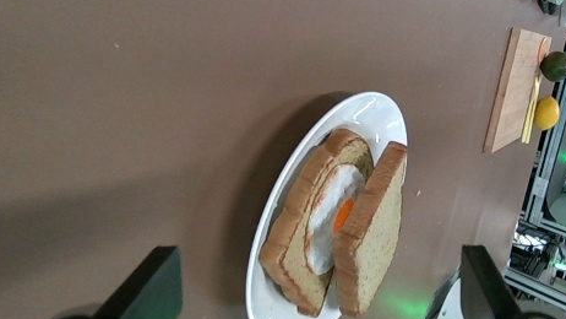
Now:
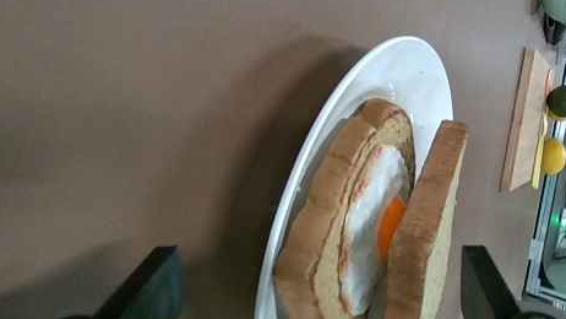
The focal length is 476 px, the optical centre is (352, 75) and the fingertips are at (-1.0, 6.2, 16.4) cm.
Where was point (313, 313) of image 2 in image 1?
[285, 278]
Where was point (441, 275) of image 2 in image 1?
[390, 243]
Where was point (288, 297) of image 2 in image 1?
[268, 270]
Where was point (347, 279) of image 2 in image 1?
[310, 255]
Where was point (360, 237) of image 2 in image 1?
[320, 230]
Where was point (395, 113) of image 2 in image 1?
[350, 142]
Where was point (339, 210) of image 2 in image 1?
[303, 216]
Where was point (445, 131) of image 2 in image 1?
[388, 151]
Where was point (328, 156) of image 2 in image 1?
[299, 177]
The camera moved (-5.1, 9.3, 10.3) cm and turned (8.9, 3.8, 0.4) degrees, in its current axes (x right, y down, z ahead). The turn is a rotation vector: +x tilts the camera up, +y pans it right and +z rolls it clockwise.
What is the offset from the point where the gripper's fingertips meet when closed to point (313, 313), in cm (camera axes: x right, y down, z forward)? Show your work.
In image 1: (285, 278)
Lens distortion: small
Without the rotation = (285, 278) rotated by (-8.9, -3.8, -0.4) degrees = (247, 376)
Disparity in x = 247 − 313 = -66 px
Pixels from centre = 247 − 352 = -105 px
Depth = (focal length × move right − pixels from centre × move ahead) / disparity = (476 × (-5.1) − (-105) × 10.3) / (-66) = (-2427.6 − (-1081.5)) / (-66) = -1346.1 / (-66) = 20.4 cm
Right of the camera = (x − centre x) × depth / focal length = (313 − 352) × 20.4 / 476 = -1.7 cm
Down from the camera = (y − centre y) × depth / focal length = (313 − 75) × 20.4 / 476 = 10.2 cm
Offset = (right, down, depth) − fingertips = (-1.7, 10.2, 20.4) − (-1.0, 6.2, 16.4) = (-0.7, 4.0, 4.0) cm
Would closing now pinch that exact spot? no
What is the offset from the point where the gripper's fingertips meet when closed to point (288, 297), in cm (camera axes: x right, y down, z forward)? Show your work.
In image 1: (268, 270)
Lens distortion: small
Without the rotation = (268, 270) rotated by (-8.9, -3.8, -0.4) degrees = (228, 368)
Disparity in y = 368 − 297 = 71 px
Pixels from centre = 368 − 75 = 293 px
Depth = (focal length × move down − pixels from centre × move ahead) / disparity = (476 × 9.3 − 293 × 10.3) / 71 = (4426.8 − 3017.9) / 71 = 1408.9 / 71 = 19.8 cm
Right of the camera = (x − centre x) × depth / focal length = (288 − 352) × 19.8 / 476 = -2.7 cm
Down from the camera = (y − centre y) × depth / focal length = (297 − 75) × 19.8 / 476 = 9.2 cm
Offset = (right, down, depth) − fingertips = (-2.7, 9.2, 19.8) − (-1.0, 6.2, 16.4) = (-1.7, 3.0, 3.4) cm
Would closing now pinch that exact spot? no
